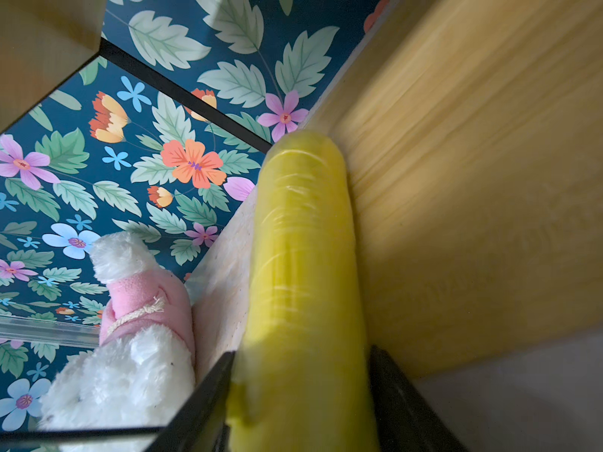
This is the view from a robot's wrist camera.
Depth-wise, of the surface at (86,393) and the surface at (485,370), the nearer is the surface at (485,370).
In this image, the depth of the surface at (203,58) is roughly 25.4 centimeters.
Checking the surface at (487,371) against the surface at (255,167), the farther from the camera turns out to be the surface at (255,167).
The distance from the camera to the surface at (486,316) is 8.1 centimeters.
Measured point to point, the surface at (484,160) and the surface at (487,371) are 6.8 centimeters apart.
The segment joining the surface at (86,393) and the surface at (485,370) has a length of 27.4 centimeters.
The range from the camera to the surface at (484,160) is 9.5 centimeters.
